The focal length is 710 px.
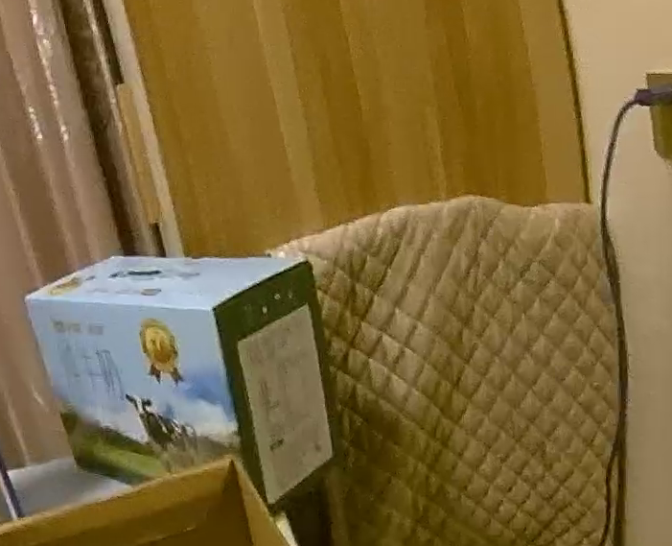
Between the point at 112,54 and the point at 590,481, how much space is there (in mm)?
1183

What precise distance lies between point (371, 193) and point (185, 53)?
245 mm

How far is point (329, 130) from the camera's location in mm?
760

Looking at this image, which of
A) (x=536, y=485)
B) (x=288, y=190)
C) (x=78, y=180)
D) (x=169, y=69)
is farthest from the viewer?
(x=78, y=180)

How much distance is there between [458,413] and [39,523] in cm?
50.4

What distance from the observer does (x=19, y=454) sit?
4.951ft

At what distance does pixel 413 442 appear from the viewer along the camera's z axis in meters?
0.766

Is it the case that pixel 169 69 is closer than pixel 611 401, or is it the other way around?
pixel 169 69

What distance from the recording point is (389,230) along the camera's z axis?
0.762 metres

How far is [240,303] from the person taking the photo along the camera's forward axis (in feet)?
1.789

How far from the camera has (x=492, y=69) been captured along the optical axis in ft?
2.619

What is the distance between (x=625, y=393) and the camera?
85.1cm

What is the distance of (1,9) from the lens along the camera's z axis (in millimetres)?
1348

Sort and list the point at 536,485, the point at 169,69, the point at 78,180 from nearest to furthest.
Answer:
1. the point at 169,69
2. the point at 536,485
3. the point at 78,180

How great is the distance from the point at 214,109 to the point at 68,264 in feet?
2.947

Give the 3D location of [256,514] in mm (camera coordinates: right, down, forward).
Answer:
(-46, 146, 418)

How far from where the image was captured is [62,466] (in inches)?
28.52

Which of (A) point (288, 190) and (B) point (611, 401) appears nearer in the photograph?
(A) point (288, 190)

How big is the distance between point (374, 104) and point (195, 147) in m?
0.197

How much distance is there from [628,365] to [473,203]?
0.931 ft

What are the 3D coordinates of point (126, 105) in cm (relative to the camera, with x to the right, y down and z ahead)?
(-30.6, -26.5, 105.2)

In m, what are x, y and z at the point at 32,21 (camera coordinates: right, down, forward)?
(-0.586, -0.547, 1.338)

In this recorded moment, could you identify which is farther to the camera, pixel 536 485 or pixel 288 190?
pixel 536 485
